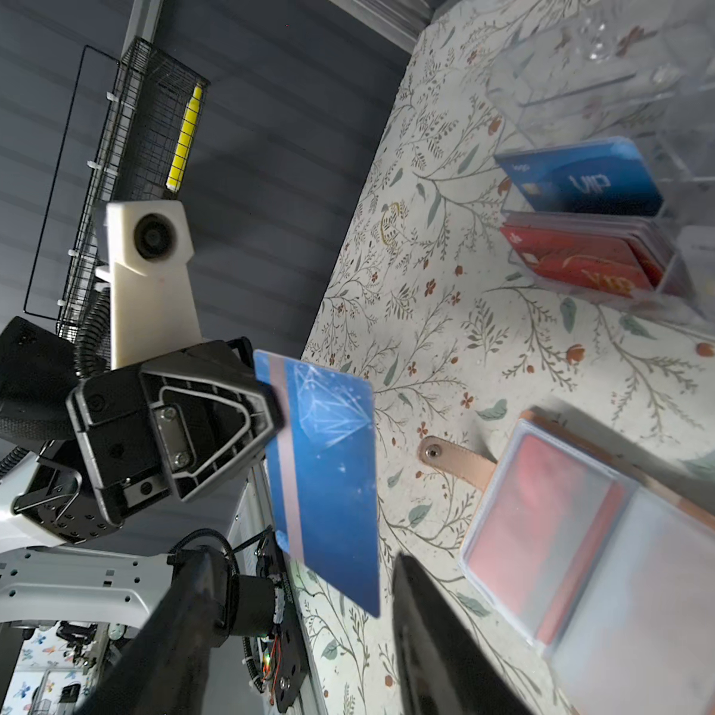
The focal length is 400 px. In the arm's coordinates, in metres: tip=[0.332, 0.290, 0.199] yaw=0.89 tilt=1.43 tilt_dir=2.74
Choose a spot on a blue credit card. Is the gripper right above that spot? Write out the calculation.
Blue credit card: pixel (322, 450)
Spot straight below the gripper: (689, 646)
Error right in the picture ≈ -0.011 m
Error up in the picture ≈ 0.042 m
Picture right, in the arm's axes = (cos(yaw), sin(yaw)) = (cos(0.89), sin(0.89)) = (0.629, 0.777)
Picture up, in the arm's axes = (-sin(yaw), cos(yaw)) = (-0.777, 0.629)
Move = error right × picture right + error up × picture up = -0.011 × (0.629, 0.777) + 0.042 × (-0.777, 0.629) = (-0.040, 0.018) m
New position = tip + move = (0.332, 0.290) + (-0.040, 0.018) = (0.292, 0.308) m
Length of the move = √((-0.040)² + 0.018²) = 0.044 m
Lined up (within 0.02 m)? 0.044 ≥ 0.02, so no
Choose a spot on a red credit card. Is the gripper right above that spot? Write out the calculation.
Red credit card: pixel (581, 259)
Spot straight below the gripper: (689, 646)
Error right in the picture ≈ 0.054 m (measured parallel to the ground, though from here the point appears left of the landing spot)
Error up in the picture ≈ 0.156 m
Picture right, in the arm's axes = (cos(yaw), sin(yaw)) = (cos(0.89), sin(0.89)) = (0.629, 0.777)
Picture up, in the arm's axes = (-sin(yaw), cos(yaw)) = (-0.777, 0.629)
Move = error right × picture right + error up × picture up = 0.054 × (0.629, 0.777) + 0.156 × (-0.777, 0.629) = (-0.087, 0.140) m
New position = tip + move = (0.332, 0.290) + (-0.087, 0.140) = (0.245, 0.430) m
Length of the move = √((-0.087)² + 0.140²) = 0.165 m
Lined up (within 0.02 m)? 0.165 ≥ 0.02, so no
